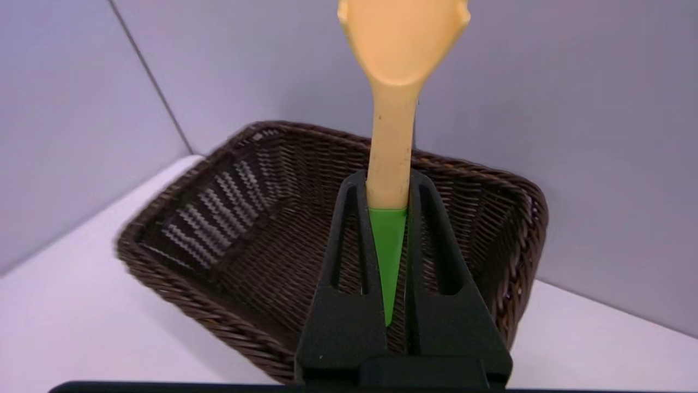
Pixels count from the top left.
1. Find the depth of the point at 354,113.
~32.7 centimetres
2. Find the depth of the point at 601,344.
~27.2 centimetres
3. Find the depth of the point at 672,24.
~16.8 centimetres
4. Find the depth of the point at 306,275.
~33.8 centimetres
